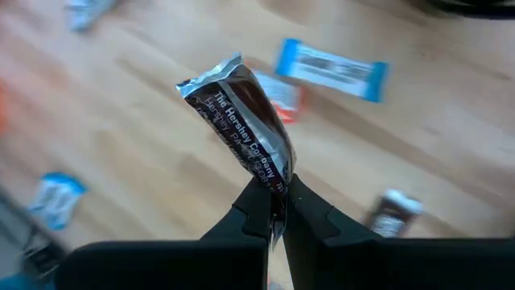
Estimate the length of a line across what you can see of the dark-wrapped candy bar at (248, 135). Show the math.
Real size: about 4.8 cm
Edge pixels: (208, 70), (287, 197)
Size in the image = sqrt((287 - 208)^2 + (197 - 70)^2) = 150 px
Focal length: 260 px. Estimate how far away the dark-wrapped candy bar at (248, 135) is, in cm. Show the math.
Distance = focal length * real size / size in the image = 260 * 4.8 / 150 = 8.3 cm
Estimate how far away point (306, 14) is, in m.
0.23
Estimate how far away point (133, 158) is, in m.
0.34
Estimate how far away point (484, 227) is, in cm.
21.9
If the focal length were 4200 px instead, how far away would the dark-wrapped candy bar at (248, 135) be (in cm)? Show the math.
Distance = focal length * real size / size in the image = 4200 * 4.8 / 150 = 134.4 cm
